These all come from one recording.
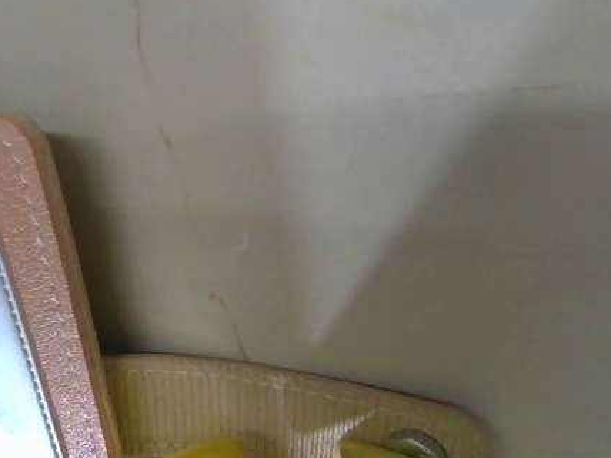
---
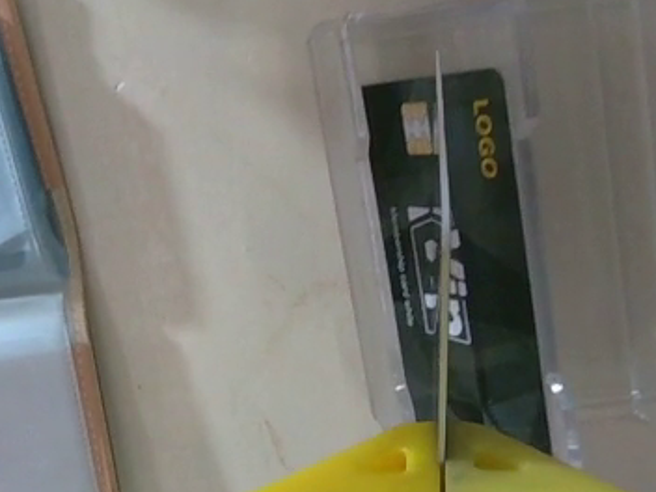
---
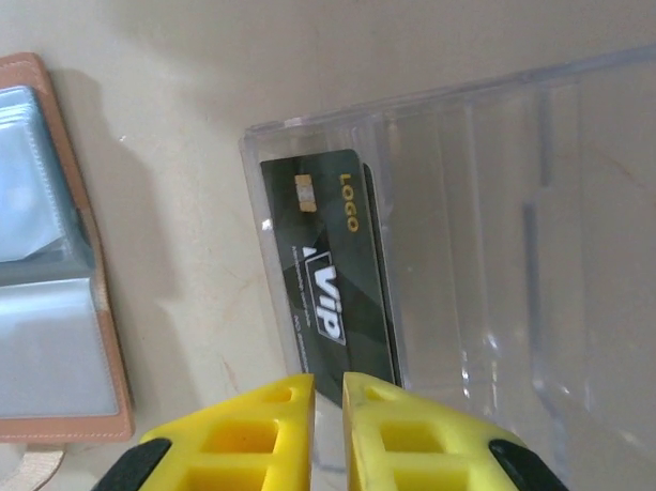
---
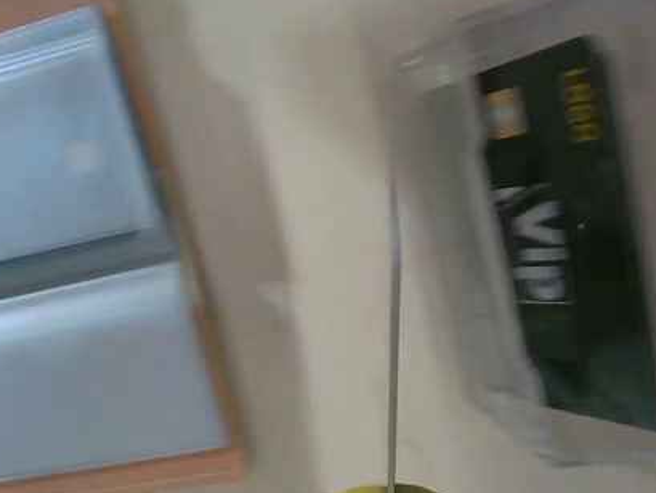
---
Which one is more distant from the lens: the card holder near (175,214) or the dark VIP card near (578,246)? The card holder
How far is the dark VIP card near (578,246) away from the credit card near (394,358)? Roughly 7.1 centimetres
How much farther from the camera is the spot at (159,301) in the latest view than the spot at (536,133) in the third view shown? 5.9 centimetres
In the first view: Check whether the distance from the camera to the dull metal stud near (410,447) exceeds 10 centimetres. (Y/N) N
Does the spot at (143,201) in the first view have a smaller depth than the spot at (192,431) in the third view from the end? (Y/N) Y
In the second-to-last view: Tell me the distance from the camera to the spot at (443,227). Roughly 14.8 centimetres
